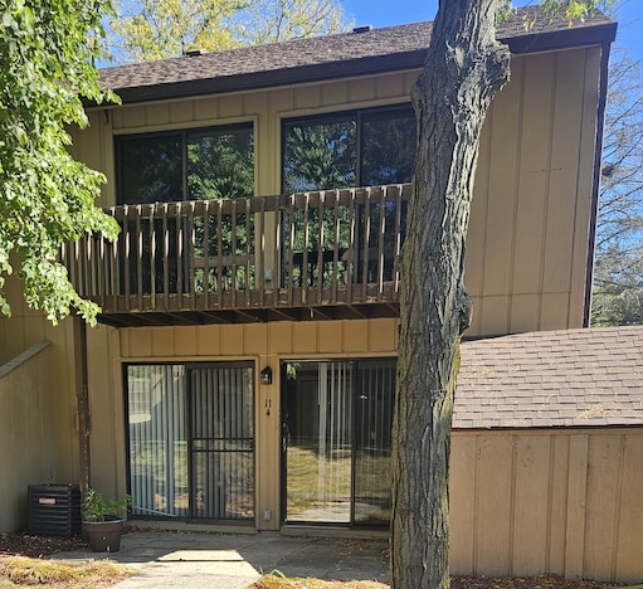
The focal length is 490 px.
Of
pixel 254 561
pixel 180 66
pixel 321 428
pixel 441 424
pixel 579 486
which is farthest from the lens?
pixel 180 66

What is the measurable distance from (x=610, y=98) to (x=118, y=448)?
56.7 feet

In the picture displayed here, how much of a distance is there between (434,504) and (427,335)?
2.79ft

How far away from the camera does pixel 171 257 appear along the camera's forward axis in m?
6.43

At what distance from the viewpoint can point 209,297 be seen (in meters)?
5.59

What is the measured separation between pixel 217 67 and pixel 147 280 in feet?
10.2

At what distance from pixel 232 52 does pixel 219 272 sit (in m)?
4.63

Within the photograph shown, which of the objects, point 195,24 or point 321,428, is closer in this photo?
point 321,428

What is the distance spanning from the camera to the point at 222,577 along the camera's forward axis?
4.71m

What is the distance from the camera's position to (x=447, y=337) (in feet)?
8.33

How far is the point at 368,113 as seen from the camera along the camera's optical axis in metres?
6.21

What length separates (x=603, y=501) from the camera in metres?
4.31

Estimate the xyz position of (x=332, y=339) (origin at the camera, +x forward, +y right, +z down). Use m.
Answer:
(6.20, 0.14, 0.57)

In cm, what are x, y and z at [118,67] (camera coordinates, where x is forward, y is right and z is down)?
(835, -337, -376)

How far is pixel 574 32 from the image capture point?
17.3 ft

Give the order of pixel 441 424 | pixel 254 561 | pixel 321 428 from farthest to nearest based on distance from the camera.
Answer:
pixel 321 428
pixel 254 561
pixel 441 424

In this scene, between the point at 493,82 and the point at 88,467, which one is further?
the point at 88,467

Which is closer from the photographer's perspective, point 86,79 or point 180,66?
point 86,79

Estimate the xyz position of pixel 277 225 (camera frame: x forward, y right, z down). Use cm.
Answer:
(549, -49, -75)

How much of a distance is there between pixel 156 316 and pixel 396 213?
323 centimetres

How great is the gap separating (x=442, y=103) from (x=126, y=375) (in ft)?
18.9

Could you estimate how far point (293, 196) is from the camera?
212 inches

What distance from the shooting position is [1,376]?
625 centimetres
